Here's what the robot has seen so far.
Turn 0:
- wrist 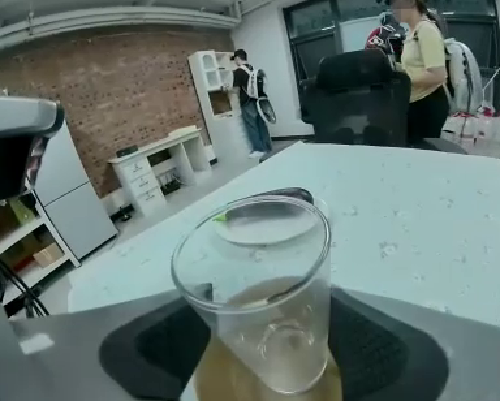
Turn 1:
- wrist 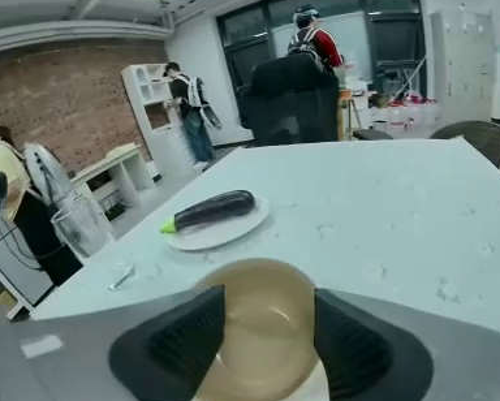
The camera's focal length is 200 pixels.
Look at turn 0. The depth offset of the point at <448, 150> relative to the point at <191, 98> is -2.64 meters.
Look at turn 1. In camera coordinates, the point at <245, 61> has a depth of 3.24 meters.
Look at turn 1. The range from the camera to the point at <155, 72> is 2.89 meters.
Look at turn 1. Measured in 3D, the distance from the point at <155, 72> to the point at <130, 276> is 3.79 meters.
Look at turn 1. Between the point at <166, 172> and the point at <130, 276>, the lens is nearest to the point at <130, 276>.
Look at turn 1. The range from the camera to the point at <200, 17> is 2.77 meters.
